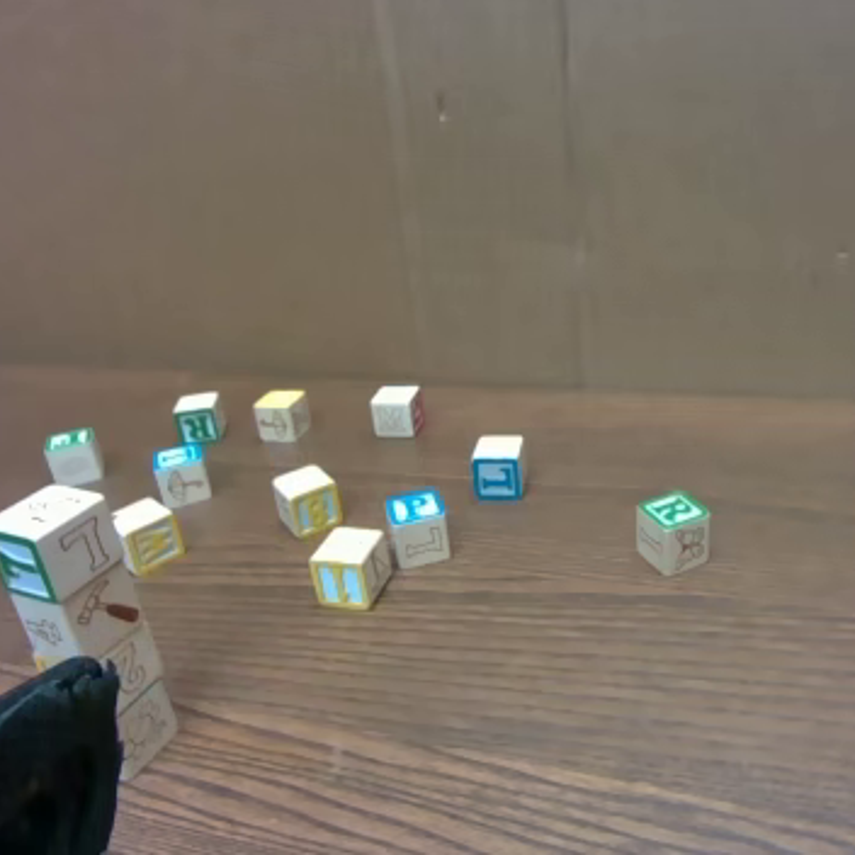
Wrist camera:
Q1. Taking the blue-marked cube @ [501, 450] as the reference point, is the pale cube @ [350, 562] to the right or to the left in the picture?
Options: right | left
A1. left

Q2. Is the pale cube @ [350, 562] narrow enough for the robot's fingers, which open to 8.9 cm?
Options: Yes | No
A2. Yes

